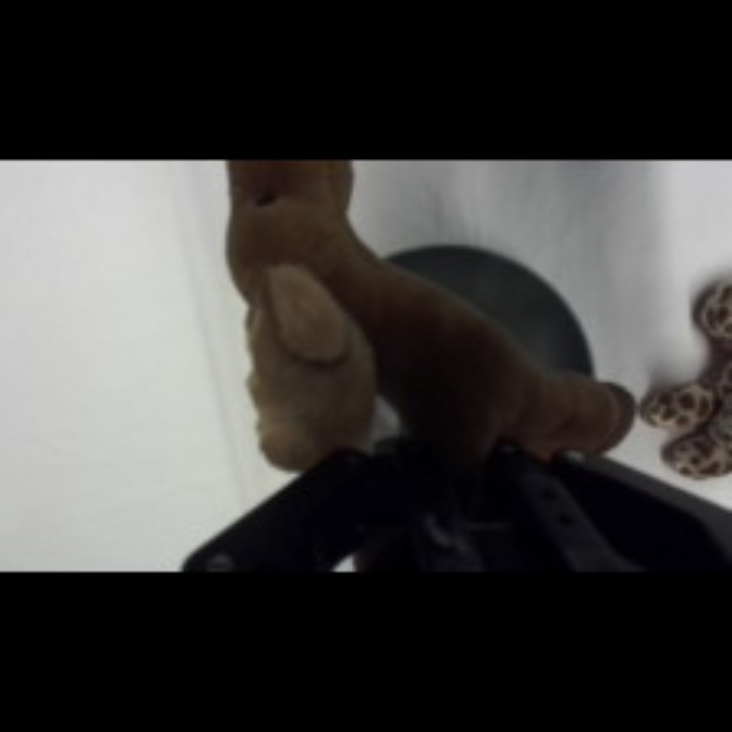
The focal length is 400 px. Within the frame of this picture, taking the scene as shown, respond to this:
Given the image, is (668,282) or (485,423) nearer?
(485,423)

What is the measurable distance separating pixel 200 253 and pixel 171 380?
101mm

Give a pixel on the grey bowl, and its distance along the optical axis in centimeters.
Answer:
(531, 312), 22.0 centimeters

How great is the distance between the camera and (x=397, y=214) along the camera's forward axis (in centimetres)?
27.3

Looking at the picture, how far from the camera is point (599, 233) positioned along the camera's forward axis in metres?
0.26

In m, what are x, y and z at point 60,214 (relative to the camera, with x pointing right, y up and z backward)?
(-0.229, 0.118, -0.295)

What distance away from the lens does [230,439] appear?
1.026ft

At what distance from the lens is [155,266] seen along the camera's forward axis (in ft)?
0.97

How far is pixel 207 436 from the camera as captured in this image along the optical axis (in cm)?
31.4

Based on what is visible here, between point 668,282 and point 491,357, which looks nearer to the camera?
point 491,357

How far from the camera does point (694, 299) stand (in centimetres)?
26.5

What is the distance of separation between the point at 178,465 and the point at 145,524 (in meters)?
0.06

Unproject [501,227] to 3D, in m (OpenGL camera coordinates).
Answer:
(0.091, 0.098, -0.268)

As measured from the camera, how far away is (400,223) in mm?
274

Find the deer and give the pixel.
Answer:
(351,334)

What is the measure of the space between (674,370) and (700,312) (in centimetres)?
4.2

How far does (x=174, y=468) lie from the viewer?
0.32 m

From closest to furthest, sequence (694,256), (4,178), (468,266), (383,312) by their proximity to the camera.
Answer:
(383,312), (468,266), (694,256), (4,178)

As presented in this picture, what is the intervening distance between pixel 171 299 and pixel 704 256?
1.220 feet
